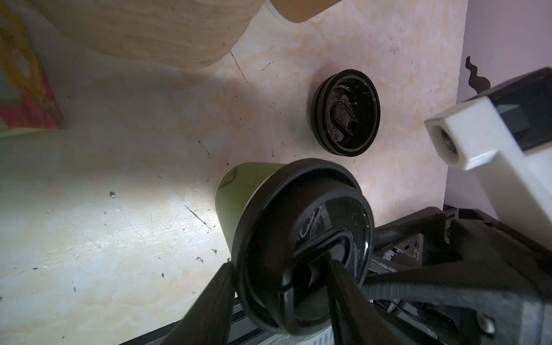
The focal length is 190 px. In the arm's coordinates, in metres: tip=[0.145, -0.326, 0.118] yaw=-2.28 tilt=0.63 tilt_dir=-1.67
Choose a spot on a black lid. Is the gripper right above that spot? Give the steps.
Black lid: at (298, 227)
Spot straight below the gripper: (278, 274)
Gap right in the image ≈ 0.002 m
Gap up in the image ≈ 0.027 m
Image right, in the arm's axes = (cos(yaw), sin(yaw)) = (cos(-2.28), sin(-2.28)) = (-0.651, -0.759)
Image up, in the arm's axes = (-sin(yaw), cos(yaw)) = (0.759, -0.651)
Move = gap right × image right + gap up × image up = 0.002 × (-0.651, -0.759) + 0.027 × (0.759, -0.651) = (0.019, -0.019) m
Goal = tip + move = (0.145, -0.326) + (0.019, -0.019) = (0.164, -0.345) m
Distance to move = √(0.019² + (-0.019)²) = 0.027 m
Lined up (within 0.02 m)? 0.027 ≥ 0.02, so no
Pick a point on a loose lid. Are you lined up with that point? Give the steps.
Loose lid: at (347, 112)
Spot straight below the gripper: (278, 274)
Gap right in the image ≈ 0.154 m
Gap up in the image ≈ 0.093 m
Image right, in the arm's axes = (cos(yaw), sin(yaw)) = (cos(-2.28), sin(-2.28)) = (-0.651, -0.759)
Image up, in the arm's axes = (-sin(yaw), cos(yaw)) = (0.759, -0.651)
Move = gap right × image right + gap up × image up = 0.154 × (-0.651, -0.759) + 0.093 × (0.759, -0.651) = (-0.030, -0.177) m
Goal = tip + move = (0.145, -0.326) + (-0.030, -0.177) = (0.115, -0.503) m
Distance to move = √((-0.030)² + (-0.177)²) = 0.180 m
Lined up (within 0.02 m)? 0.180 ≥ 0.02, so no
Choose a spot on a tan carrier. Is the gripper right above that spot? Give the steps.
Tan carrier: at (143, 29)
Spot straight below the gripper: (278, 274)
Gap right in the image ≈ -0.050 m
Gap up in the image ≈ 0.104 m
Image right, in the arm's axes = (cos(yaw), sin(yaw)) = (cos(-2.28), sin(-2.28)) = (-0.651, -0.759)
Image up, in the arm's axes = (-sin(yaw), cos(yaw)) = (0.759, -0.651)
Move = gap right × image right + gap up × image up = -0.050 × (-0.651, -0.759) + 0.104 × (0.759, -0.651) = (0.111, -0.030) m
Goal = tip + move = (0.145, -0.326) + (0.111, -0.030) = (0.256, -0.356) m
Distance to move = √(0.111² + (-0.030)²) = 0.115 m
Lined up (within 0.02 m)? 0.115 ≥ 0.02, so no
